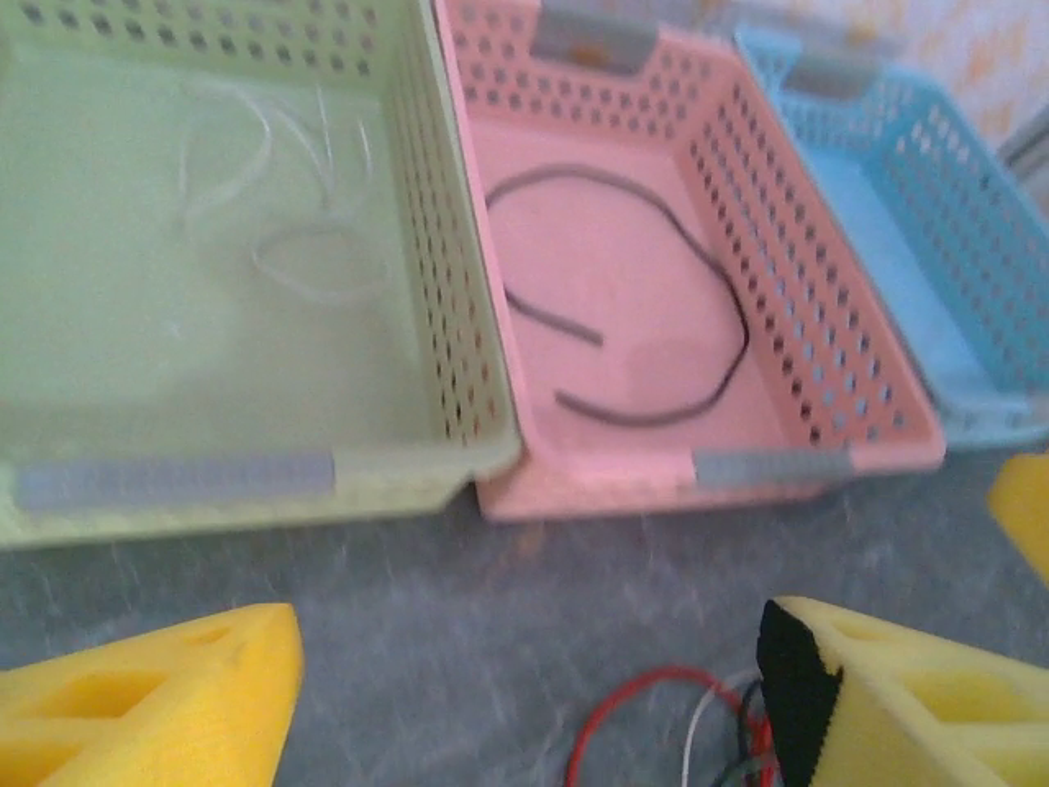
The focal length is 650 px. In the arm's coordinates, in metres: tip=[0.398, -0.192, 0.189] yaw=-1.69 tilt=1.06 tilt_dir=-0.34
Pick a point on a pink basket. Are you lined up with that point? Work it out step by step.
Pink basket: pixel (653, 107)
Where the gripper would land if it went straight down: (354, 736)
Gap right in the image: about 0.141 m
Gap up in the image: about 0.377 m
Image right, in the arm's axes = (cos(yaw), sin(yaw)) = (cos(-1.69), sin(-1.69)) = (-0.119, -0.993)
Image up, in the arm's axes = (-sin(yaw), cos(yaw)) = (0.993, -0.119)
Move = gap right * image right + gap up * image up = 0.141 * (-0.119, -0.993) + 0.377 * (0.993, -0.119) = (0.358, -0.185) m
Target = tip + move = (0.398, -0.192) + (0.358, -0.185) = (0.756, -0.377) m
Distance to move = sqrt(0.358^2 + (-0.185)^2) = 0.403 m
Lined up (within 0.02 m)? 0.403 >= 0.02, so no
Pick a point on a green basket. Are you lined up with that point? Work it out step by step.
Green basket: pixel (184, 394)
Where the gripper would land if it went straight down: (354, 736)
Gap right in the image: about -0.088 m
Gap up in the image: about 0.124 m
Image right, in the arm's axes = (cos(yaw), sin(yaw)) = (cos(-1.69), sin(-1.69)) = (-0.119, -0.993)
Image up, in the arm's axes = (-sin(yaw), cos(yaw)) = (0.993, -0.119)
Move = gap right * image right + gap up * image up = -0.088 * (-0.119, -0.993) + 0.124 * (0.993, -0.119) = (0.134, 0.073) m
Target = tip + move = (0.398, -0.192) + (0.134, 0.073) = (0.532, -0.119) m
Distance to move = sqrt(0.134^2 + 0.073^2) = 0.153 m
Lined up (within 0.02 m)? 0.153 >= 0.02, so no
